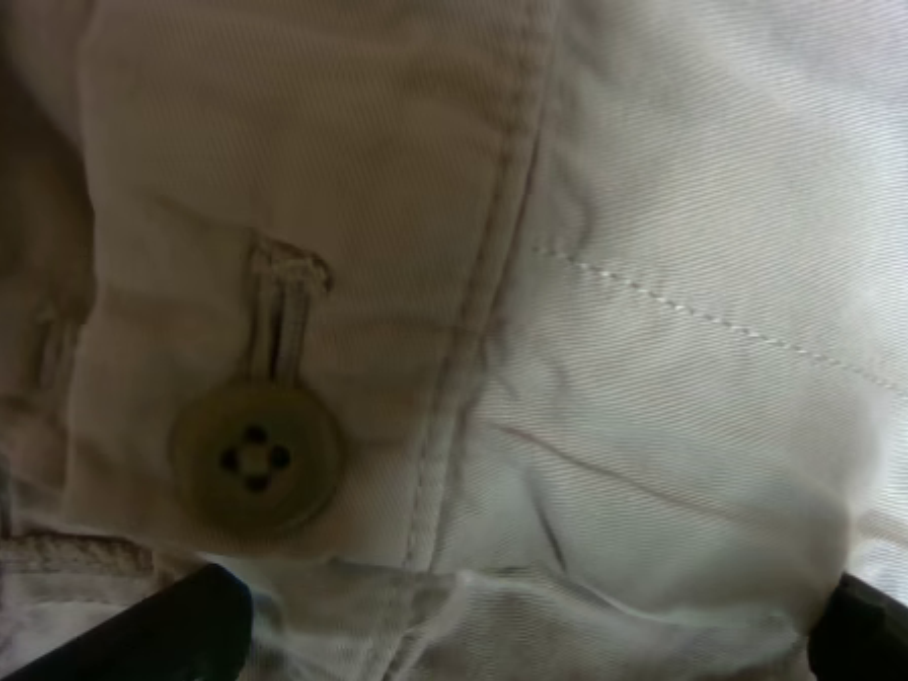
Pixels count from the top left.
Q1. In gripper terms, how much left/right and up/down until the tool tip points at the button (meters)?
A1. left 0.036, up 0.026

